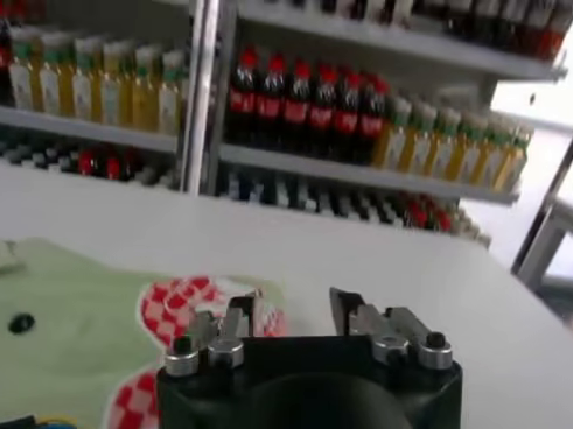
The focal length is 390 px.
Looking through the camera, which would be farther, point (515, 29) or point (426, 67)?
point (426, 67)

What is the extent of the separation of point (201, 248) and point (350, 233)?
0.687 feet

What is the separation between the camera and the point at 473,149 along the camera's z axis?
1.087 meters

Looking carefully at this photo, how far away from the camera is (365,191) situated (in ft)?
4.482

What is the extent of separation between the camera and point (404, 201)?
129.2 cm

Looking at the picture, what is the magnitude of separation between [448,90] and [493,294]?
3.664 ft

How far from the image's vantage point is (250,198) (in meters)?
1.154

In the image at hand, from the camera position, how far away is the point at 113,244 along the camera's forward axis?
0.390 meters

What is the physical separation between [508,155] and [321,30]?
0.632 metres

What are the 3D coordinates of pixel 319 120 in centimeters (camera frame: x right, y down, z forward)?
(8.7, -25.2, 104.2)

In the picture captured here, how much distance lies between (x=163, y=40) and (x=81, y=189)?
0.944 meters

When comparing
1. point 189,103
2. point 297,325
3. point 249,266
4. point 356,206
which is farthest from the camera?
point 356,206

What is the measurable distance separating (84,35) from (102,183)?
790mm

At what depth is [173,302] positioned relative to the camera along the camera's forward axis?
26.8 cm

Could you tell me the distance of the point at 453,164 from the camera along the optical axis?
1.109m

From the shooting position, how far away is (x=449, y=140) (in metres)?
1.077

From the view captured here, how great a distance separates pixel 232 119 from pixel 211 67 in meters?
0.181

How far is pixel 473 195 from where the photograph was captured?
112.2 centimetres

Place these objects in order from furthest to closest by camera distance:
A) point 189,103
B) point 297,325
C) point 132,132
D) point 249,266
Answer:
point 132,132 > point 189,103 > point 249,266 > point 297,325

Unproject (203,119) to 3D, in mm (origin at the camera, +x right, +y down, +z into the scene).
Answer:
(-193, -221, 905)

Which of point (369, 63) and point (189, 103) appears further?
point (369, 63)

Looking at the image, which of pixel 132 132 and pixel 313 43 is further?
pixel 313 43

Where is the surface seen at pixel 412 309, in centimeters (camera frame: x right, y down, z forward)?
(12.8, 9.7, 39.1)
